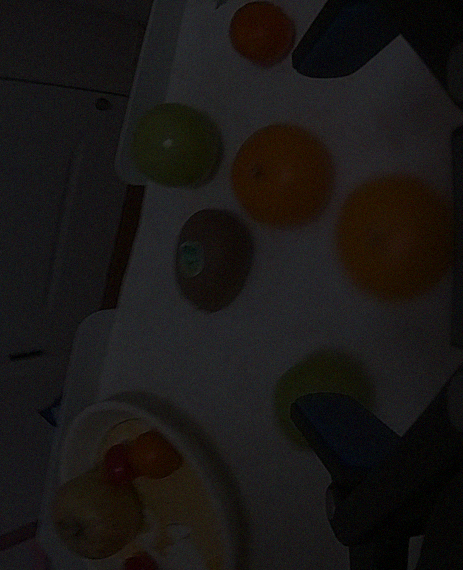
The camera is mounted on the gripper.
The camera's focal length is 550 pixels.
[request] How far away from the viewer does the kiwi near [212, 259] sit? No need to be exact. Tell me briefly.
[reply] The depth at the kiwi near [212, 259] is 34 cm.
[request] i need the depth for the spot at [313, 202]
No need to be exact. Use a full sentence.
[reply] From where the picture was taken, the spot at [313, 202] is about 30 cm away.
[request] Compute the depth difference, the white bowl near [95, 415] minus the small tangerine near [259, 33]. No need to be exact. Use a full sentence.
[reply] The depth of the white bowl near [95, 415] exceeds that of the small tangerine near [259, 33] by 13 cm.
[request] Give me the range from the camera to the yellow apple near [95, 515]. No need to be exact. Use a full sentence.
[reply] From the viewpoint of this photo, the yellow apple near [95, 515] is 41 cm away.
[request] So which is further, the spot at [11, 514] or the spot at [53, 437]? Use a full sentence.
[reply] Out of the spot at [11, 514] and the spot at [53, 437], the one further from the camera is the spot at [53, 437].
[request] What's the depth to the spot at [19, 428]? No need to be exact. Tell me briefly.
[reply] The depth of the spot at [19, 428] is 134 cm.
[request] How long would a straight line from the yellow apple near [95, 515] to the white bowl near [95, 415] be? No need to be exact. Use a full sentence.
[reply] The distance of the yellow apple near [95, 515] from the white bowl near [95, 415] is about 8 cm.
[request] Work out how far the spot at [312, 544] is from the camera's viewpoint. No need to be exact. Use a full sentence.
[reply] The spot at [312, 544] has a depth from the camera of 35 cm.
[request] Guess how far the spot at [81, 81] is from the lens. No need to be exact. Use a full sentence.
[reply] Looking through the camera, the spot at [81, 81] is about 128 cm away.
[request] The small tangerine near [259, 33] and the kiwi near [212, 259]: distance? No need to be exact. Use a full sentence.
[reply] The real-world distance between the small tangerine near [259, 33] and the kiwi near [212, 259] is approximately 14 cm.
